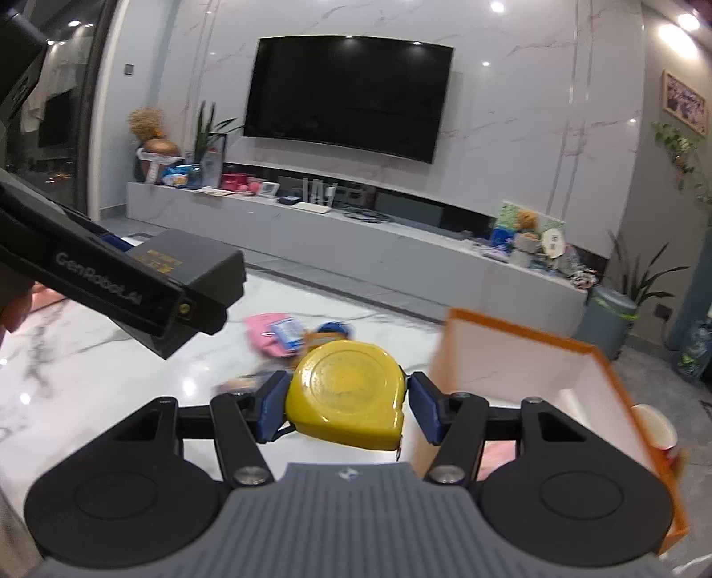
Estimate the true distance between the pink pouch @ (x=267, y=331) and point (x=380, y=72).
1.65 m

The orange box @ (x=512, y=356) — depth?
0.38 m

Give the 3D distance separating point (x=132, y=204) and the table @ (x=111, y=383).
2.54 m

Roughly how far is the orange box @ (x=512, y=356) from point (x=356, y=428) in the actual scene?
0.33 m

